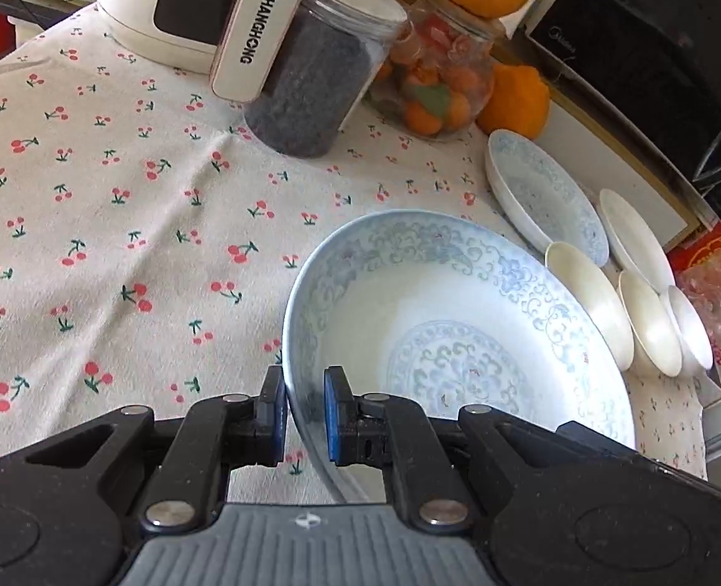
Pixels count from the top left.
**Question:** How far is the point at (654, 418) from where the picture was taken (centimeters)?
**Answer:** Its depth is about 36.9 cm.

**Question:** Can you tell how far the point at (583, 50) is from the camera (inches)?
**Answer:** 16.7 in.

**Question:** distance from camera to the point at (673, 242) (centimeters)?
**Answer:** 64.2 cm from the camera.

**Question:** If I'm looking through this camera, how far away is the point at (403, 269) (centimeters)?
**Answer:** Depth: 20.7 cm.

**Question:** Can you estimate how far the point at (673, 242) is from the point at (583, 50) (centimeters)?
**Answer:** ~39.4 cm

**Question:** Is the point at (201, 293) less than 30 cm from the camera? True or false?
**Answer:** True

